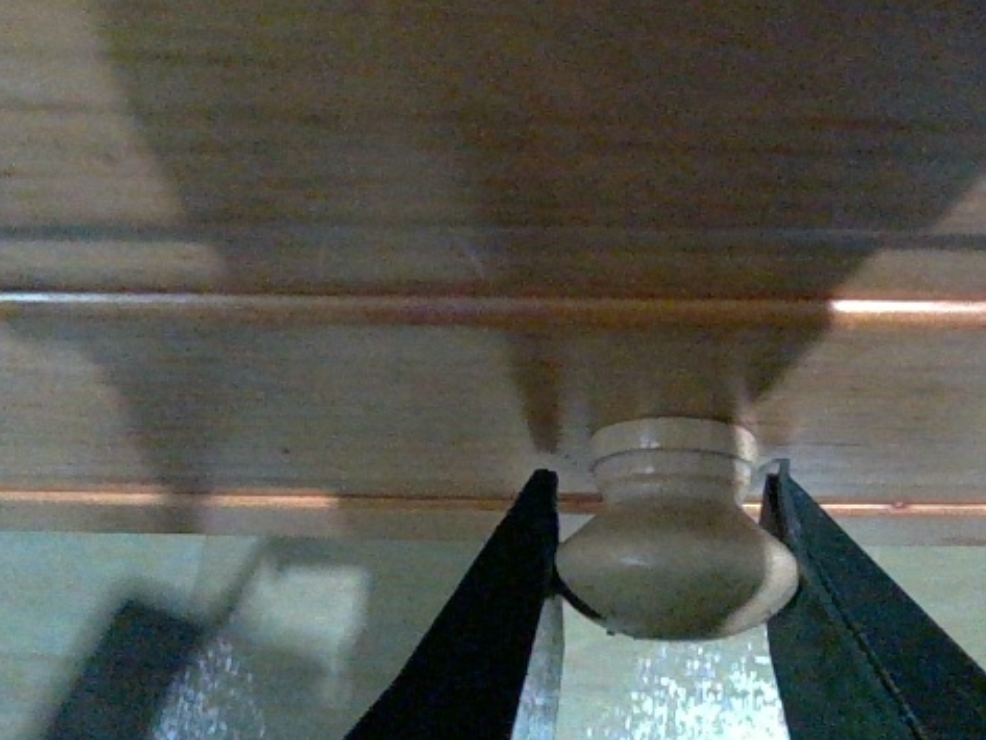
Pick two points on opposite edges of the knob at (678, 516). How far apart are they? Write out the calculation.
True size ≈ 2.3 cm
Edge pixels: (678, 415), (678, 640)
Apparent size = 640 - 415 = 225 px
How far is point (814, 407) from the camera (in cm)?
8.6
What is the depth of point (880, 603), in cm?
7.6
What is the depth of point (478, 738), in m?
0.062
